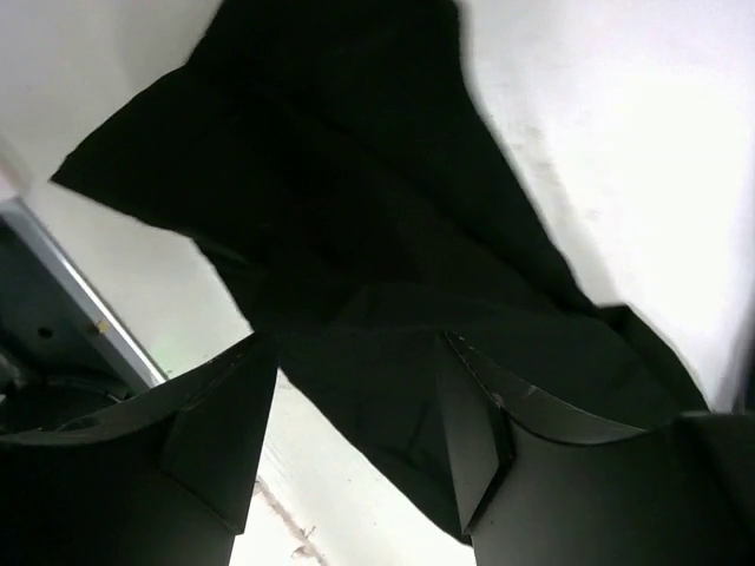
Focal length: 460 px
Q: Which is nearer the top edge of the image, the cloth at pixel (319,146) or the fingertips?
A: The cloth at pixel (319,146) is nearer the top of the image than the fingertips.
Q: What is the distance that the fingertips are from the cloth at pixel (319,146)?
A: It's 3.2 inches.
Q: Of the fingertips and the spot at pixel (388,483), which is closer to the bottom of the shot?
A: The spot at pixel (388,483) is closer to the bottom edge than the fingertips.
